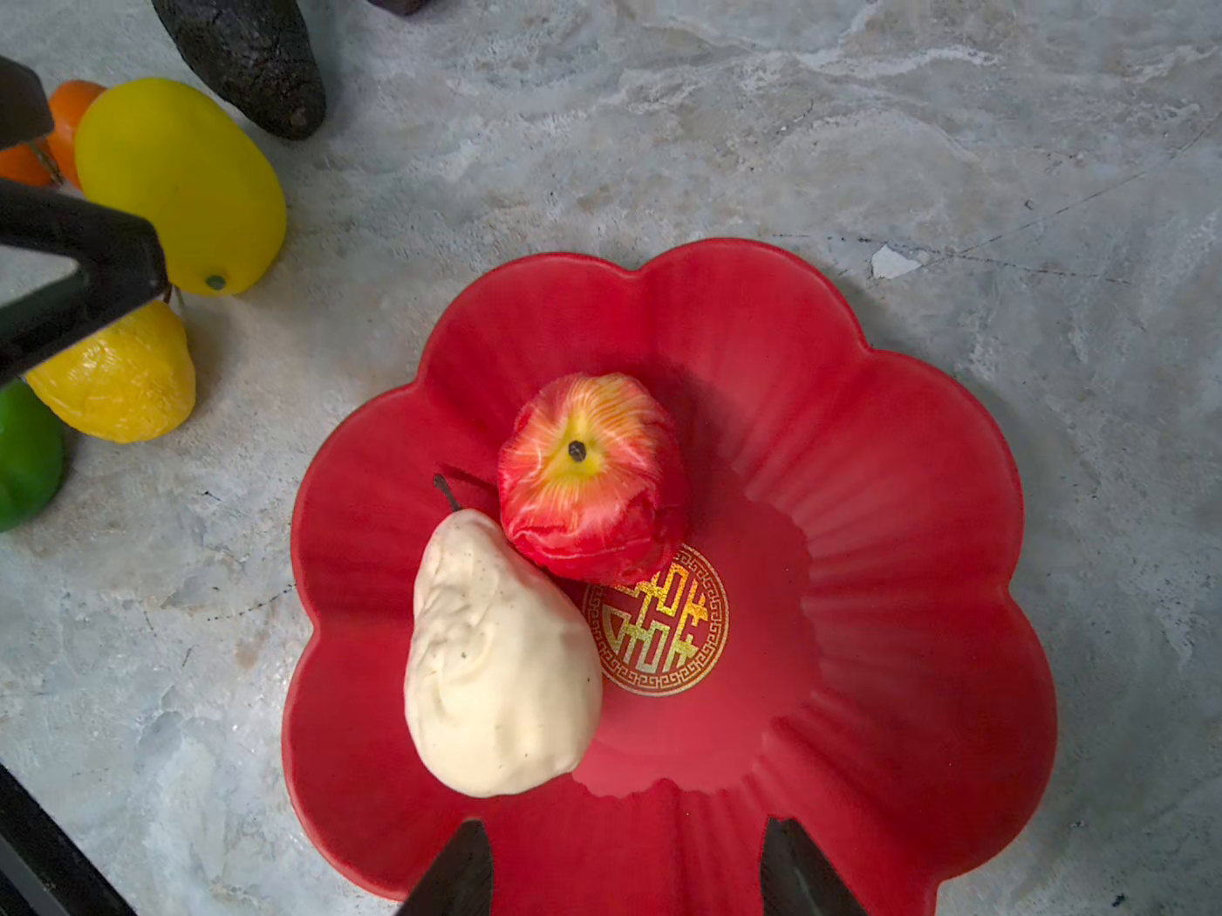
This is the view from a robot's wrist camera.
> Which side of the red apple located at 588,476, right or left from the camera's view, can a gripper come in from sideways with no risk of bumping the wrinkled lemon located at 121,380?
right
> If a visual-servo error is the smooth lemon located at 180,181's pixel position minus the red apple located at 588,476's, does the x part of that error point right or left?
left
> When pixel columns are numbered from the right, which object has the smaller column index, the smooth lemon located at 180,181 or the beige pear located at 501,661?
the beige pear
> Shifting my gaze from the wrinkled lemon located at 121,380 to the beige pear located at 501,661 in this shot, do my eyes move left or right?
right
